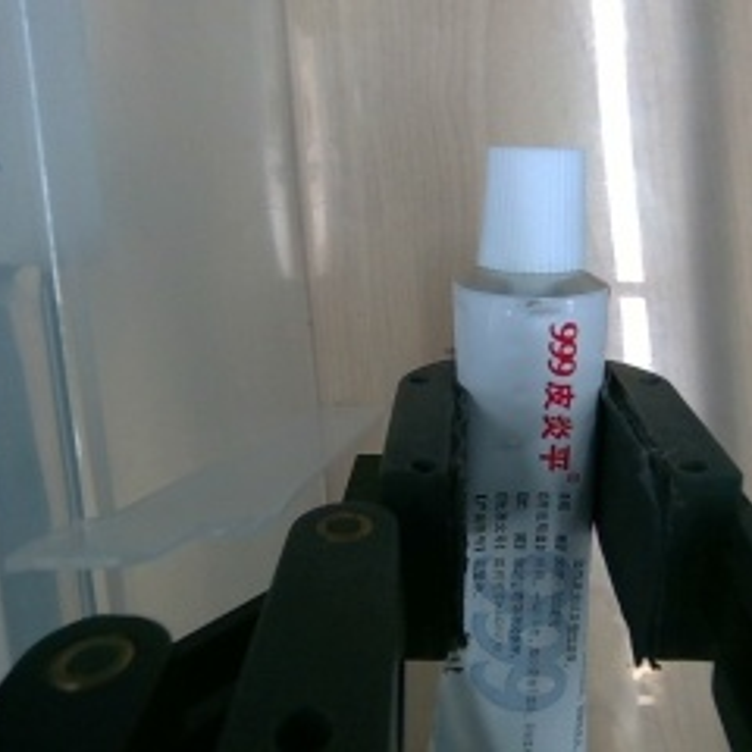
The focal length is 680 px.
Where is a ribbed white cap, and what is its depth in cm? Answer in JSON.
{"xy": [531, 236], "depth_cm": 9.1}
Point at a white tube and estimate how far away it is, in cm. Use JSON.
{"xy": [531, 305], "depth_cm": 8.7}
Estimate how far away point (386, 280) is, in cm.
15.3
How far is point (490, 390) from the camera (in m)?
0.09
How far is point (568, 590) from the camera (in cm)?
9.4
